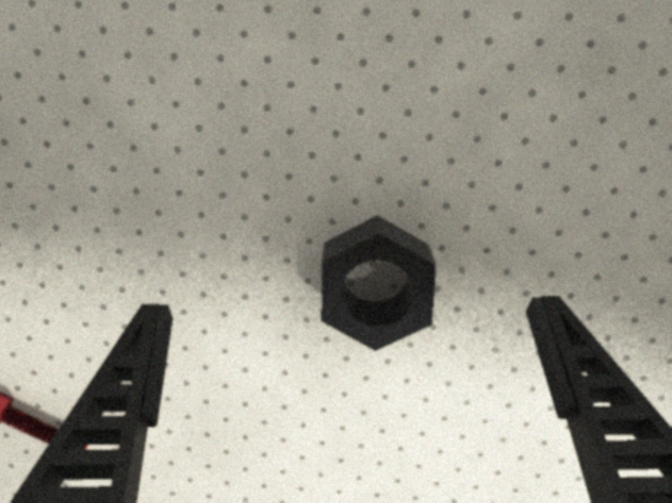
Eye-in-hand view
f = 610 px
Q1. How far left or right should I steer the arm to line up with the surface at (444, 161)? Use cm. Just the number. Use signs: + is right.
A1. 4.0

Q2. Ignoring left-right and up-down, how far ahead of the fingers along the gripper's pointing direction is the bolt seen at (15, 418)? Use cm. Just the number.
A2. 2.8

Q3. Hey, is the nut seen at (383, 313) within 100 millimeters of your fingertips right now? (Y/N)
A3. Y

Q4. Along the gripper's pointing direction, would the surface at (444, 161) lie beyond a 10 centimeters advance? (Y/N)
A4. N

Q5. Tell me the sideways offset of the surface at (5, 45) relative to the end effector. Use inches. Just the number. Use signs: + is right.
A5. -4.5

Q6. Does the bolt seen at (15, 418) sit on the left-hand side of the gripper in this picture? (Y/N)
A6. Y

